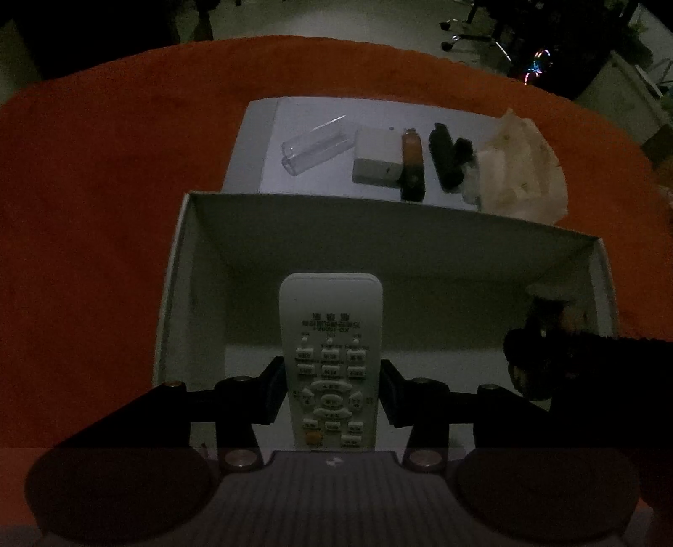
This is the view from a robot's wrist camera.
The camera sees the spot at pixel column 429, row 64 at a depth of 44.4 cm.
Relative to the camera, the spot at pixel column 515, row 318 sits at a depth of 31.3 cm.
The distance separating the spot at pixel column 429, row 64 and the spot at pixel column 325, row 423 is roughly 59.4 cm.
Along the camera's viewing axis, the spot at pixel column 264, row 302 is 29.5 cm out.
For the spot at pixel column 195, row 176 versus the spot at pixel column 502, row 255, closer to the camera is the spot at pixel column 502, row 255.
